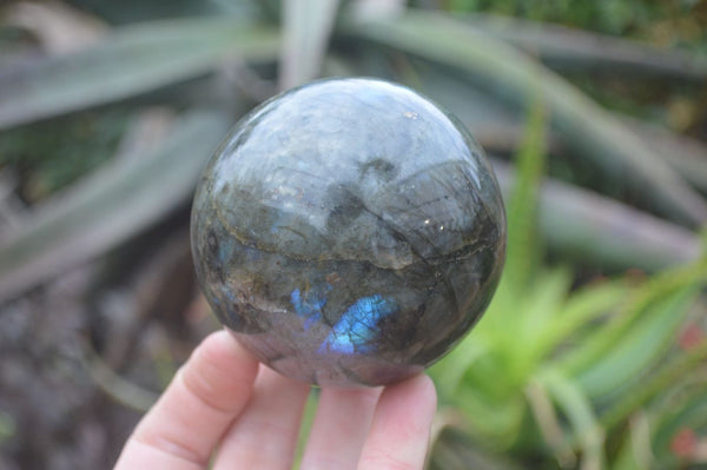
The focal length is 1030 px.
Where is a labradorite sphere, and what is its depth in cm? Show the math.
Pixel: (349, 232)
Opposite edges: (193, 235), (504, 230)
Apparent size = √((504 - 193)² + (235 - 230)²) = 311 px
Actual size ≈ 8.5 cm
Distance = focal length · actual size / apparent size = 1030 · 8.5 / 311 = 28.2 cm
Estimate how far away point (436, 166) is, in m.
0.28
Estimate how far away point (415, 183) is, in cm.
27.9
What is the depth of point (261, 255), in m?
0.28
